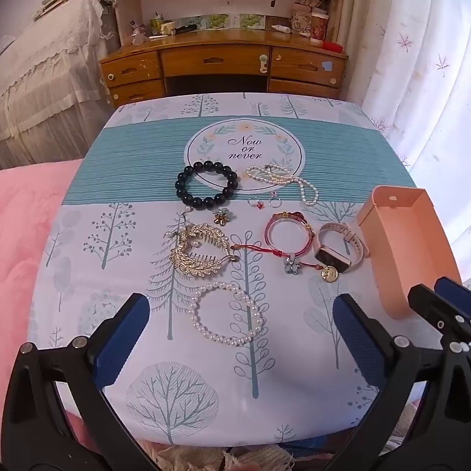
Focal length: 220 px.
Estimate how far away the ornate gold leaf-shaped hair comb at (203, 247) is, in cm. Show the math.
Real span: about 7.1 cm
Edges: (173, 264), (225, 235)
Apparent span = sqrt((225 - 173)^2 + (264 - 235)^2) = 60 px
Depth = focal length * real span / apparent span = 220 * 7.1 / 60 = 26.0 cm
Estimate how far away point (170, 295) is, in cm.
23.2
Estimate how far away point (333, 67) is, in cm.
74.8
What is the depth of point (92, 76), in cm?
79.2
